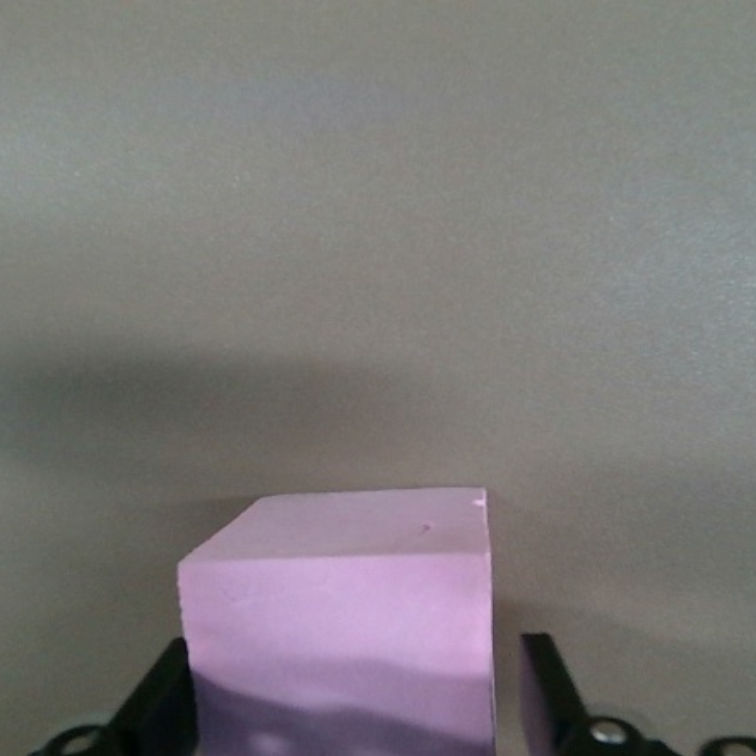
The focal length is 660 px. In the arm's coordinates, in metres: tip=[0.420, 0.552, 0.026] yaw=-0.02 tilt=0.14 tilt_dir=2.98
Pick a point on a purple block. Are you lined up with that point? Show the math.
Purple block: at (344, 635)
Where the gripper would land: (364, 654)
Error right in the picture ≈ 0.003 m
Error up in the picture ≈ 0.019 m
Picture right, in the arm's axes = (cos(yaw), sin(yaw)) = (cos(-0.02), sin(-0.02)) = (1.000, -0.020)
Picture up, in the arm's axes = (-sin(yaw), cos(yaw)) = (0.020, 1.000)
Move = error right * picture right + error up * picture up = 0.003 * (1.000, -0.020) + 0.019 * (0.020, 1.000) = (0.003, 0.019) m
Goal = tip + move = (0.420, 0.552) + (0.003, 0.019) = (0.423, 0.571) m
Length of the move = sqrt(0.003^2 + 0.019^2) = 0.019 m
Lined up (within 0.02 m)? 0.019 < 0.02, so yes
